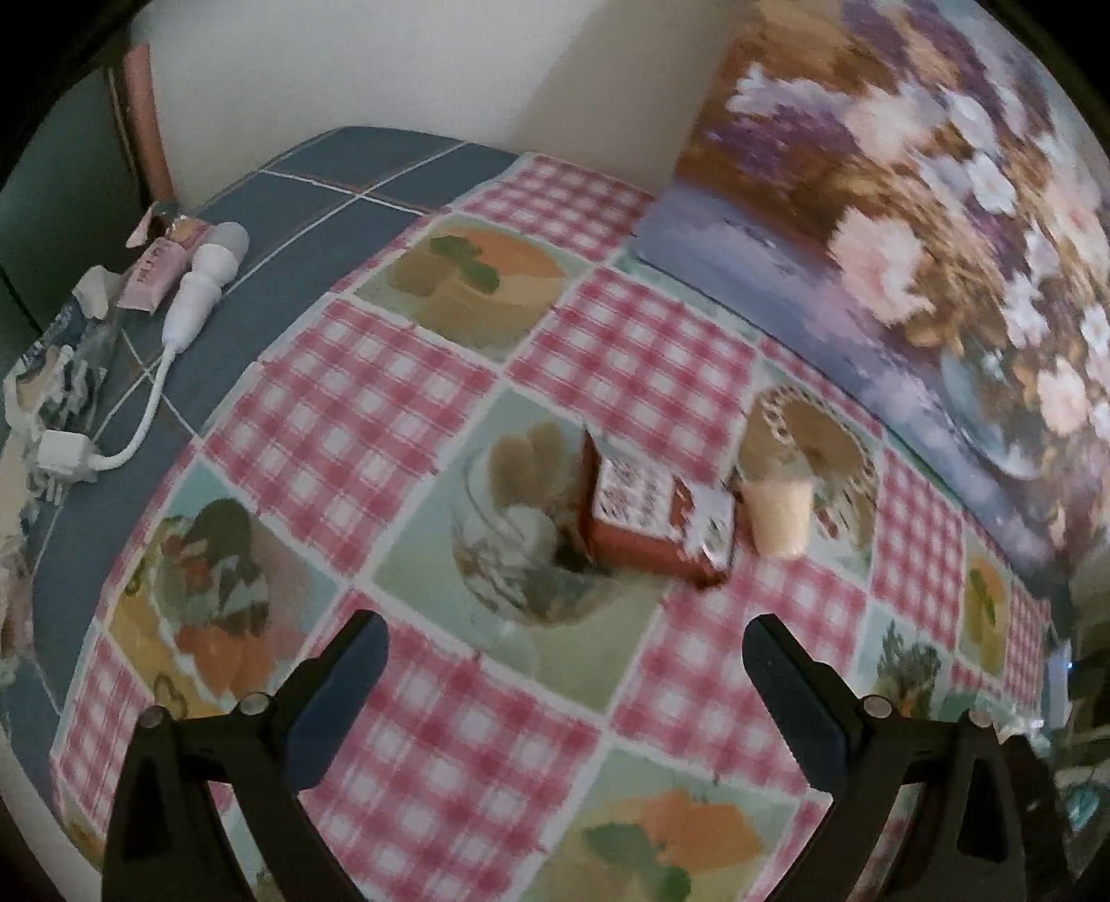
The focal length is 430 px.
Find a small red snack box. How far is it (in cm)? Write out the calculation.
Pixel: (642, 518)
Edges: (643, 570), (665, 468)
Span in pixels = √((665 − 643)² + (570 − 468)²) = 104 px
Physical span ≈ 4.5 cm
Distance = focal length × physical span ÷ span in pixels = 430 × 4.5 ÷ 104 = 18.6 cm
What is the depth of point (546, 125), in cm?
29.8
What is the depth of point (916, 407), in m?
0.24
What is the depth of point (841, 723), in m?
0.06
